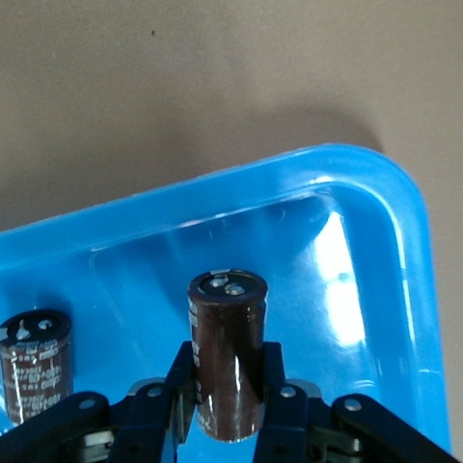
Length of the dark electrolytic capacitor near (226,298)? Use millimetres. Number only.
63

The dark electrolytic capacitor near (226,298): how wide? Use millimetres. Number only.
24

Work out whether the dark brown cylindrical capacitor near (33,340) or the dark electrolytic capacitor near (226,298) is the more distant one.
dark brown cylindrical capacitor

